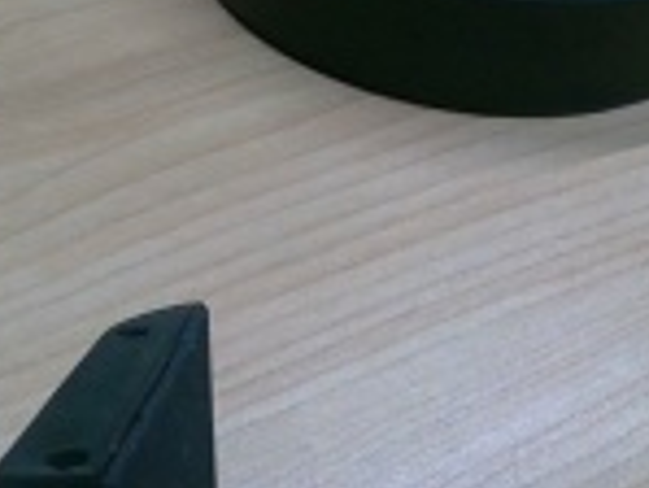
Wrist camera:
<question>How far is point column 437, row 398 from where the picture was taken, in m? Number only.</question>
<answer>0.164</answer>
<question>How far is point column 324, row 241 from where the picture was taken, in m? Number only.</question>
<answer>0.190</answer>
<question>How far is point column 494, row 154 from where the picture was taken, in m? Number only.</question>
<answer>0.216</answer>
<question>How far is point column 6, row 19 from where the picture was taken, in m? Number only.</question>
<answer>0.236</answer>
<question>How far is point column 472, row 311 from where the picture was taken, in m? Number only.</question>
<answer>0.180</answer>
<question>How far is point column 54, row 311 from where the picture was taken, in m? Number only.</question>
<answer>0.171</answer>
